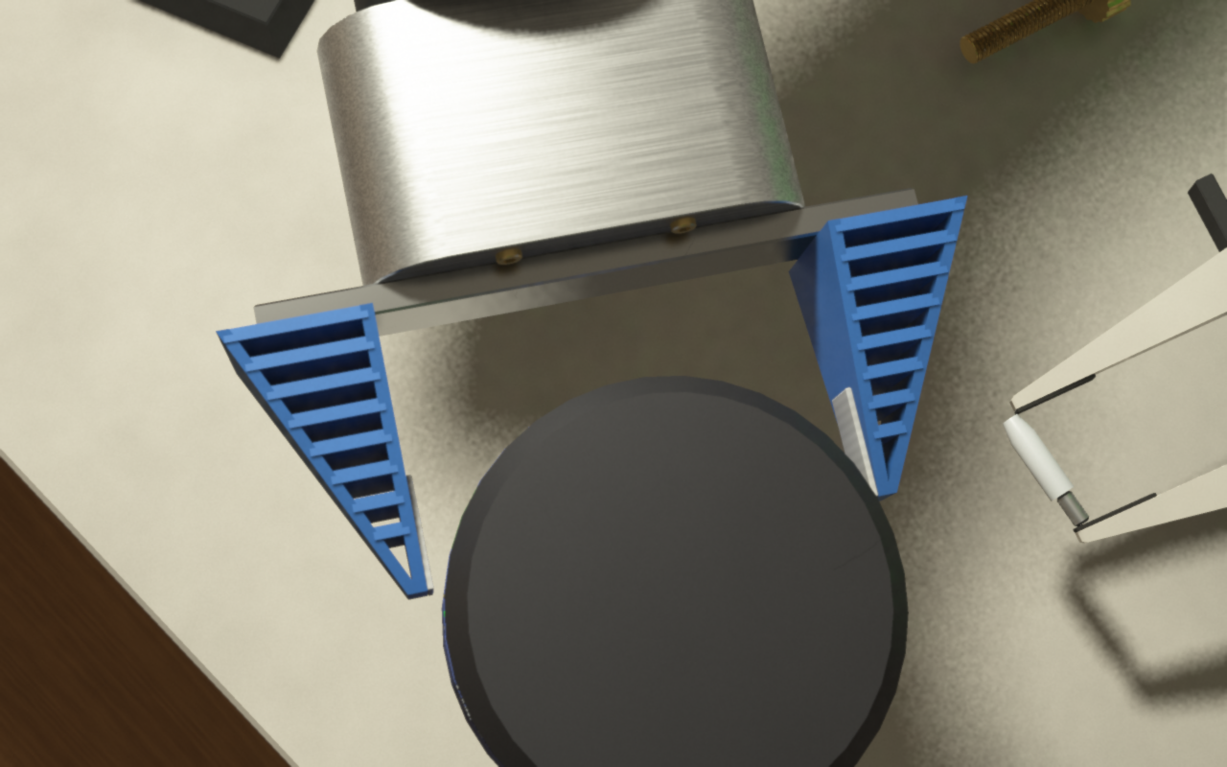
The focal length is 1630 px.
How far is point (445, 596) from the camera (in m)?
0.29
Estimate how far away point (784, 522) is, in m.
0.30
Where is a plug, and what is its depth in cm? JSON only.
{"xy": [1044, 468], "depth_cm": 51.0}
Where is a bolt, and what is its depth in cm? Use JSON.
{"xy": [1032, 23], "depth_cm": 64.8}
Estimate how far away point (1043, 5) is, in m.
0.65
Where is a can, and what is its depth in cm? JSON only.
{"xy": [674, 588], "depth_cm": 29.2}
